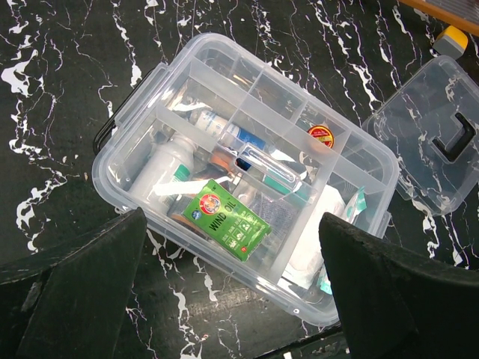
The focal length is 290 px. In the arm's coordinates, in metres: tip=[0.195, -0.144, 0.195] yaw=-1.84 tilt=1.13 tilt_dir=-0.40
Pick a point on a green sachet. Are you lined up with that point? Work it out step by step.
Green sachet: at (226, 221)
Spot straight below the gripper: (210, 228)
Error right in the picture ≈ 0.011 m
Error up in the picture ≈ 0.004 m
Picture right, in the arm's axes = (cos(yaw), sin(yaw)) = (cos(-1.84), sin(-1.84)) = (-0.266, -0.964)
Picture up, in the arm's axes = (-sin(yaw), cos(yaw)) = (0.964, -0.266)
Move = error right × picture right + error up × picture up = 0.011 × (-0.266, -0.964) + 0.004 × (0.964, -0.266) = (0.001, -0.012) m
Target = tip + move = (0.195, -0.144) + (0.001, -0.012) = (0.196, -0.156) m
Length of the move = √(0.001² + (-0.012)²) = 0.012 m
Lined up (within 0.02 m)? 0.012 < 0.02, so yes
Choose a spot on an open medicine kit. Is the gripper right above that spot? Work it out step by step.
Open medicine kit: at (299, 91)
Spot straight below the gripper: (210, 228)
Error right in the picture ≈ 0.072 m
Error up in the picture ≈ 0.114 m
Picture right, in the arm's axes = (cos(yaw), sin(yaw)) = (cos(-1.84), sin(-1.84)) = (-0.266, -0.964)
Picture up, in the arm's axes = (-sin(yaw), cos(yaw)) = (0.964, -0.266)
Move = error right × picture right + error up × picture up = 0.072 × (-0.266, -0.964) + 0.114 × (0.964, -0.266) = (0.091, -0.100) m
Target = tip + move = (0.195, -0.144) + (0.091, -0.100) = (0.286, -0.244) m
Length of the move = √(0.091² + (-0.100)²) = 0.135 m
Lined up (within 0.02 m)? 0.135 ≥ 0.02, so no
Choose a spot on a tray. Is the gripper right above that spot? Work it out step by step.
Tray: at (262, 78)
Spot straight below the gripper: (210, 228)
Error right in the picture ≈ 0.041 m
Error up in the picture ≈ 0.125 m
Picture right, in the arm's axes = (cos(yaw), sin(yaw)) = (cos(-1.84), sin(-1.84)) = (-0.266, -0.964)
Picture up, in the arm's axes = (-sin(yaw), cos(yaw)) = (0.964, -0.266)
Move = error right × picture right + error up × picture up = 0.041 × (-0.266, -0.964) + 0.125 × (0.964, -0.266) = (0.110, -0.073) m
Target = tip + move = (0.195, -0.144) + (0.110, -0.073) = (0.305, -0.217) m
Length of the move = √(0.110² + (-0.073)²) = 0.132 m
Lined up (within 0.02 m)? 0.132 ≥ 0.02, so no
